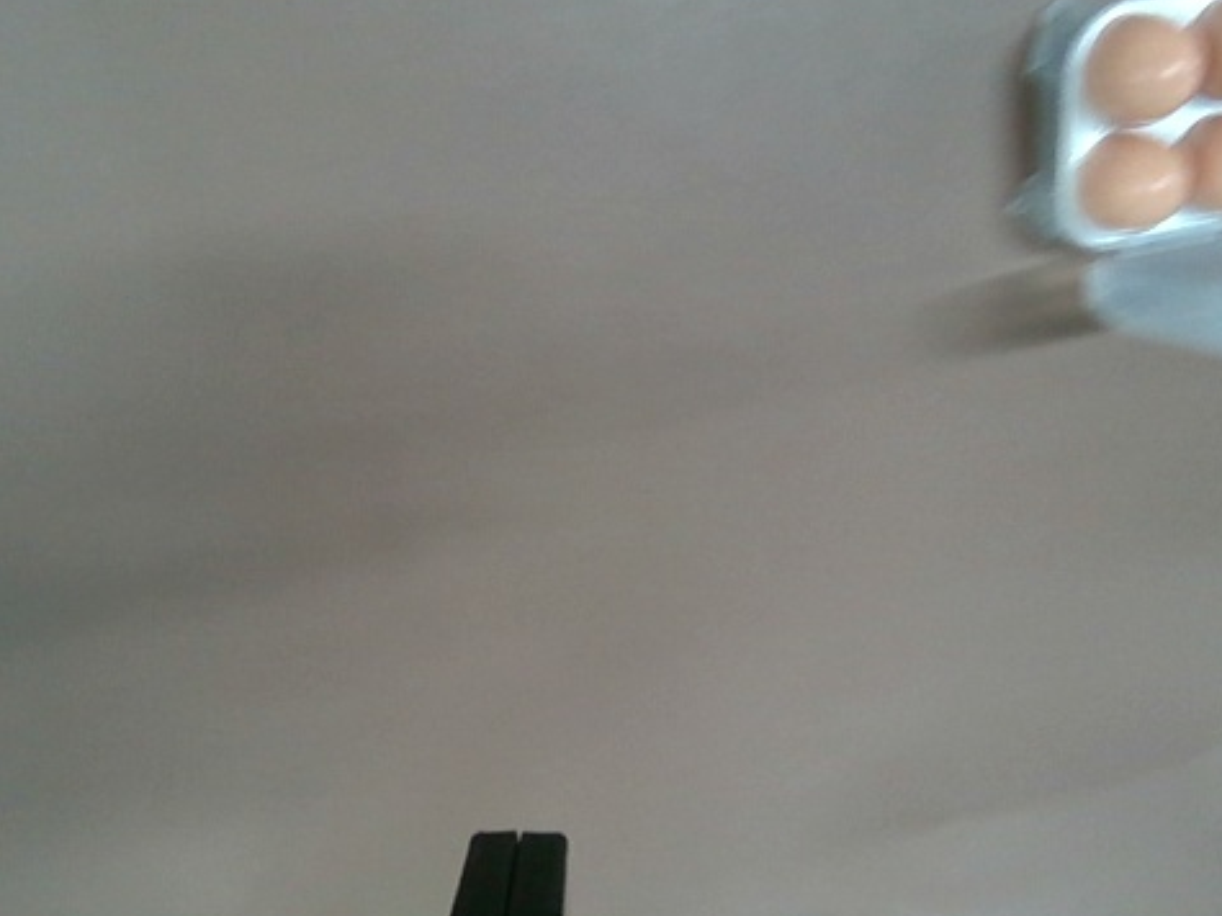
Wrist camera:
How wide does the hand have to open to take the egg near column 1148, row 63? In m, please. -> about 0.046 m
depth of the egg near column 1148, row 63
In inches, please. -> about 15.5 in
